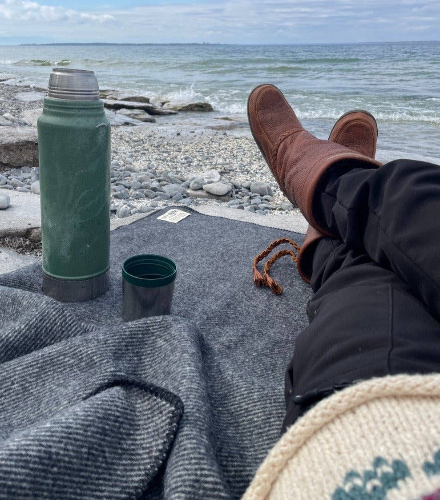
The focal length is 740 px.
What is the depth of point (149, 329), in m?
0.963
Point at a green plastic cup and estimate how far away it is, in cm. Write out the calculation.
Position in the image: (147, 286)
Endpoints: (138, 319), (156, 255)
Span in the image = sqrt((156 - 138)^2 + (319 - 255)^2) = 66 px
Actual span: about 9.6 cm
Depth = focal length * actual span / span in the image = 740 * 9.6 / 66 = 107.6 cm
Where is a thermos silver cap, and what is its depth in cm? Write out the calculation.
Position in the image: (73, 84)
Endpoints: (49, 81), (98, 88)
Span in the image = sqrt((98 - 49)^2 + (88 - 81)^2) = 49 px
Actual span: about 7.0 cm
Depth = focal length * actual span / span in the image = 740 * 7.0 / 49 = 105.7 cm
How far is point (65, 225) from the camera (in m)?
1.094
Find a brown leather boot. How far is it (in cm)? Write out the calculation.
Position in the image: (353, 139)
Endpoints: (299, 274), (365, 111)
Span in the image = sqrt((365 - 299)^2 + (274 - 111)^2) = 176 px
Actual span: about 35.1 cm
Depth = focal length * actual span / span in the image = 740 * 35.1 / 176 = 147.6 cm
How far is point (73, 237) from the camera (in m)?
1.099
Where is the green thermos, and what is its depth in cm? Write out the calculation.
Position in the image: (75, 188)
Endpoints: (73, 70), (77, 300)
Span in the image = sqrt((77 - 73)^2 + (300 - 70)^2) = 230 px
Actual span: about 33.7 cm
Depth = focal length * actual span / span in the image = 740 * 33.7 / 230 = 108.4 cm
